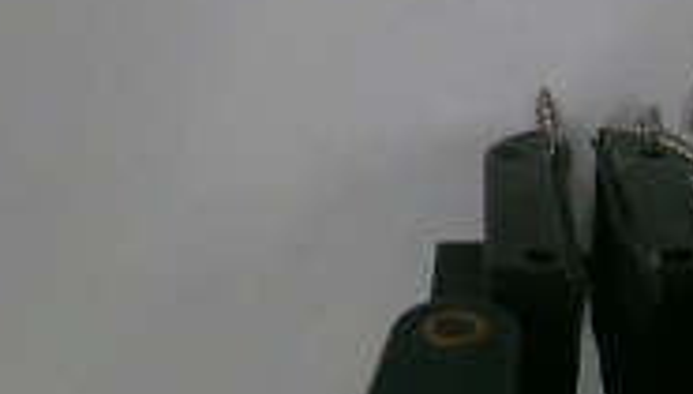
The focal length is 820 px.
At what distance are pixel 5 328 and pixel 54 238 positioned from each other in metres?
0.01

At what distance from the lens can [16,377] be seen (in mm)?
125

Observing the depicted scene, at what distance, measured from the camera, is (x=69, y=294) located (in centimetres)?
12.2

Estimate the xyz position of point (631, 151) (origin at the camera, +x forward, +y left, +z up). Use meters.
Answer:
(0.086, -0.031, 0.005)

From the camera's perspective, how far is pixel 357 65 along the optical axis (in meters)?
0.11

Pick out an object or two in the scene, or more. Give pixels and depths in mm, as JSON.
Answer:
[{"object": "screw", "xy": [548, 118], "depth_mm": 107}]

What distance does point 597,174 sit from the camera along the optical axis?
89 millimetres

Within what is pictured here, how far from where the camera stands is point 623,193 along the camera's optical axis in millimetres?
79

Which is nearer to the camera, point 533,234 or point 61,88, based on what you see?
point 533,234

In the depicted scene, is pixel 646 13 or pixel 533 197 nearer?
pixel 533 197

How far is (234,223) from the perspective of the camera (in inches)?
4.62

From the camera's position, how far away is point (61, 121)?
12.1 centimetres

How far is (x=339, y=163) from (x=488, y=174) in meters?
0.03

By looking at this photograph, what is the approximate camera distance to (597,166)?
8.9cm

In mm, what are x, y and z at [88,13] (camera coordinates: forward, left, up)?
(119, 35, 26)
